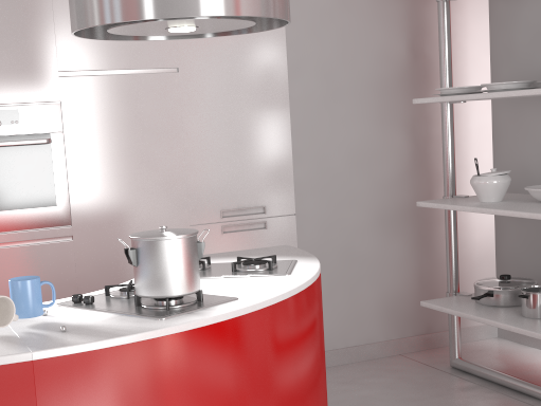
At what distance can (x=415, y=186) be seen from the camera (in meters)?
5.33

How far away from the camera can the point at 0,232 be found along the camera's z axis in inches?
174

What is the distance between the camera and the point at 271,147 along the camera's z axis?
16.3ft

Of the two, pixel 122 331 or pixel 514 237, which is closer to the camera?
pixel 122 331

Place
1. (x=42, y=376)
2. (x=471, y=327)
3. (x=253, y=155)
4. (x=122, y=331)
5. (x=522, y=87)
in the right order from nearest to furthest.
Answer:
(x=42, y=376) → (x=122, y=331) → (x=522, y=87) → (x=253, y=155) → (x=471, y=327)

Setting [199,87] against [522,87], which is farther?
[199,87]

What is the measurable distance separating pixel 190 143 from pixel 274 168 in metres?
0.49

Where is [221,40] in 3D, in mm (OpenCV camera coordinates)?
(-247, -822, 4811)

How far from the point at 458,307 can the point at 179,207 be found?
1478mm

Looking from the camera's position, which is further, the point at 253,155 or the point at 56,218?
the point at 253,155

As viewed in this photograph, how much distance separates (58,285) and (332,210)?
1531 millimetres

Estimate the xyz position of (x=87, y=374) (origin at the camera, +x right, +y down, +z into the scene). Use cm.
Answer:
(-43, 40, 218)

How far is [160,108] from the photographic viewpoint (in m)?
4.70

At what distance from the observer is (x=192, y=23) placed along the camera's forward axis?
2711 millimetres

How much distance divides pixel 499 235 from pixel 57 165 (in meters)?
2.35

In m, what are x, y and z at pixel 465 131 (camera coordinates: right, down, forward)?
(1.12, -0.41, 5.44)

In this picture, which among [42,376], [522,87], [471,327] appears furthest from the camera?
[471,327]

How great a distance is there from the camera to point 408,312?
536 cm

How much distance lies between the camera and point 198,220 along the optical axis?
481 cm

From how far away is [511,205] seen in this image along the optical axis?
4.25 metres

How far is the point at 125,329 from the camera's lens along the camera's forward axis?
7.55 ft

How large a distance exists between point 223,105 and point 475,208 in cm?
140

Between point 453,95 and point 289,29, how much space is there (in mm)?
1046
